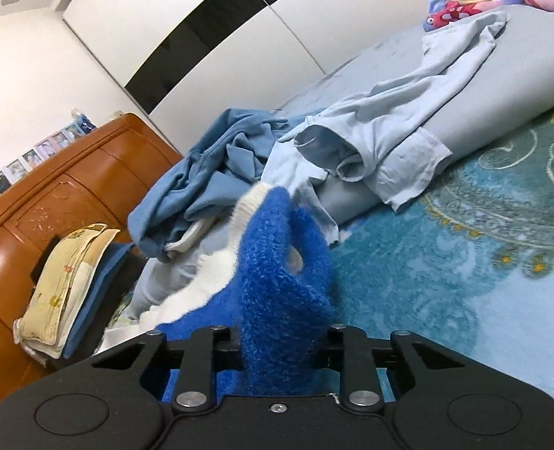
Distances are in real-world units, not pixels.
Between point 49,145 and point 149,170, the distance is 57 centimetres.
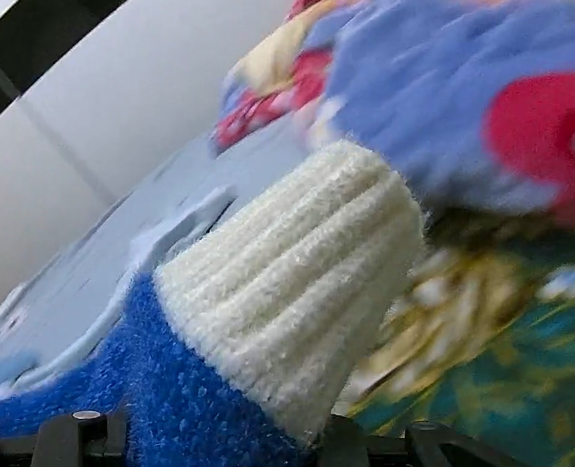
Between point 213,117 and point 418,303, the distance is 152 centimetres.
